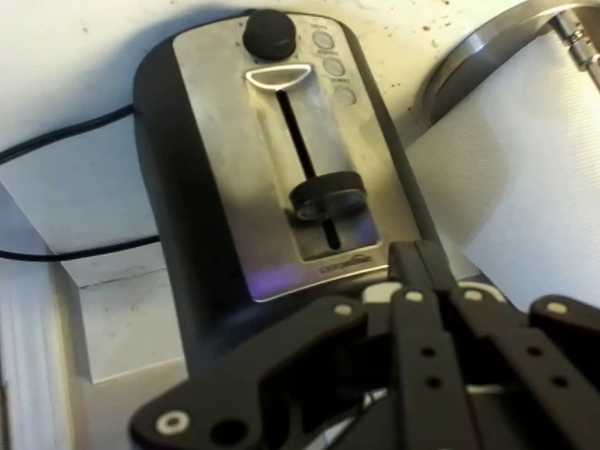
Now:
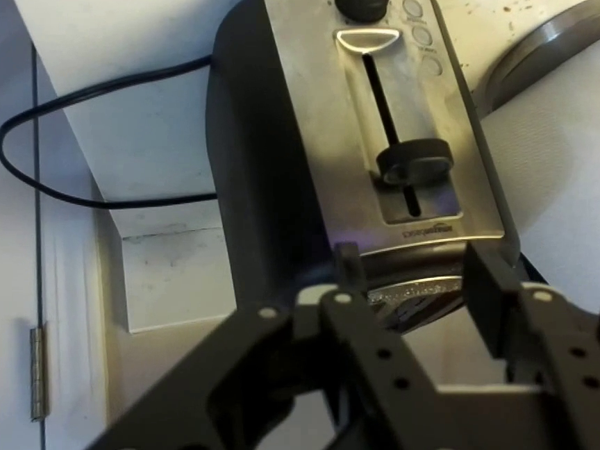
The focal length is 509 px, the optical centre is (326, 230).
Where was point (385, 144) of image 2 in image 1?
[301, 179]
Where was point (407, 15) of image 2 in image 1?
[317, 48]
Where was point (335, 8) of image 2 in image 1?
[244, 49]
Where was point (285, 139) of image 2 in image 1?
[201, 185]
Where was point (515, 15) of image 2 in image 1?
[436, 33]
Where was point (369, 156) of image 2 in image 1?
[284, 194]
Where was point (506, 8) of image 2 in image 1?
[426, 27]
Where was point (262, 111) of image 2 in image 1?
[178, 157]
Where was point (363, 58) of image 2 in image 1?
[277, 95]
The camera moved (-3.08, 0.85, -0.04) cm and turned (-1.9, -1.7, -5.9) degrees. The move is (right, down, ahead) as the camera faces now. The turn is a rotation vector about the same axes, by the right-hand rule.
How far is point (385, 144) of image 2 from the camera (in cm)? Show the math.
Match in image 1: (301, 179)
Lens distortion: small
Corrected for the turn = (301, 179) rotated by (1.9, 1.7, 5.9) degrees = (322, 160)
Disparity in x = 322 - 385 = -63 px
Pixels from centre = 322 - 326 = -4 px
Depth = (focal length * move right - pixels from centre * move ahead) / disparity = (509 * (-3.08) - (-4) * (-0.04)) / (-63) = (-1567.72 - 0.16) / (-63) = -1567.88 / (-63) = 24.9 cm
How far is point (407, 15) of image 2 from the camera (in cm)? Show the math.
Match in image 1: (317, 48)
Lens distortion: small
Corrected for the turn = (317, 48) rotated by (1.9, 1.7, 5.9) degrees = (352, 29)
Disparity in x = 352 - 407 = -55 px
Pixels from centre = 352 - 326 = 26 px
Depth = (focal length * move right - pixels from centre * move ahead) / disparity = (509 * (-3.08) - 26 * (-0.04)) / (-55) = (-1567.72 - (-1.04)) / (-55) = -1566.68 / (-55) = 28.5 cm
